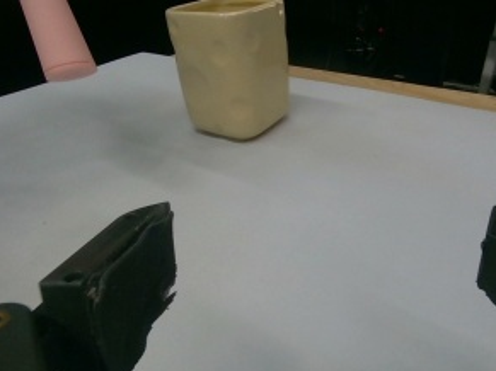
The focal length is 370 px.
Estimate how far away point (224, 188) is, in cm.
28.9
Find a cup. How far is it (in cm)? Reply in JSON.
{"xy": [232, 68], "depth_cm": 30.0}
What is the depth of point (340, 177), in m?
0.289
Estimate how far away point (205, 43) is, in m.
0.296
